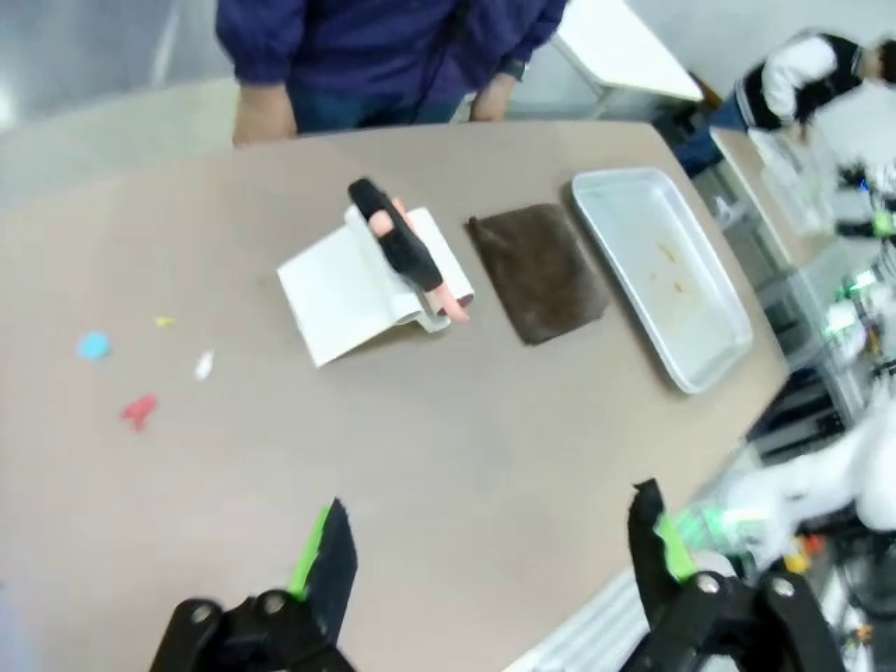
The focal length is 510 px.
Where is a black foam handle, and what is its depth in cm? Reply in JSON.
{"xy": [409, 258], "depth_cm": 35.2}
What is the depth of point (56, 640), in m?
0.251
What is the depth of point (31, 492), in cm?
28.7
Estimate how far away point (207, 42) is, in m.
1.327
